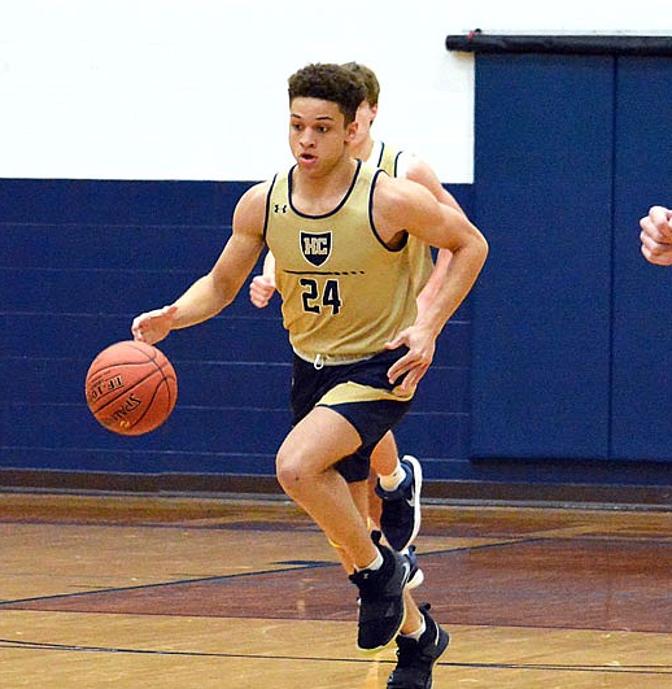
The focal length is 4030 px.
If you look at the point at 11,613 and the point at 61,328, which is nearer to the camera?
the point at 11,613

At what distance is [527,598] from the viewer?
1534 centimetres

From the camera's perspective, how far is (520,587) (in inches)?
632

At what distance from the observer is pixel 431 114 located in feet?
74.3

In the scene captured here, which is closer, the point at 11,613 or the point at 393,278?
the point at 393,278

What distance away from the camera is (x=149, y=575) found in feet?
54.9

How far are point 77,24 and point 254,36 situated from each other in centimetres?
115

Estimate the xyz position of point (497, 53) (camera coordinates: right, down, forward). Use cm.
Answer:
(90, -162, 2246)

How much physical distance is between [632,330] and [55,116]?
12.3 feet

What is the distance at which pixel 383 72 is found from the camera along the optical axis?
22771mm

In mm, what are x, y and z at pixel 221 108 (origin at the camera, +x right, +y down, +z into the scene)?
(-663, -1363, 23236)

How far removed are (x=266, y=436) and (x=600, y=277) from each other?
2305 mm

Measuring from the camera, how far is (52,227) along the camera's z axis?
2376 centimetres

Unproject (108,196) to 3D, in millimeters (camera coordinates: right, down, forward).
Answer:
(-1333, -866, 23560)

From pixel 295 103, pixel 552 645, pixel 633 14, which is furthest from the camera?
pixel 633 14

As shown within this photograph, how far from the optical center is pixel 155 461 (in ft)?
77.7

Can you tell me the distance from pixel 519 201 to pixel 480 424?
1280mm

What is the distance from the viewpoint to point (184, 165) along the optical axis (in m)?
23.4

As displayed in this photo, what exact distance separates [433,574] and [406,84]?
6290 millimetres

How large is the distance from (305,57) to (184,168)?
1.01m

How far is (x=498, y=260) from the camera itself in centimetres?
2266

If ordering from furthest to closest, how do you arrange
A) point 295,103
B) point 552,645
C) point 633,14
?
1. point 633,14
2. point 552,645
3. point 295,103
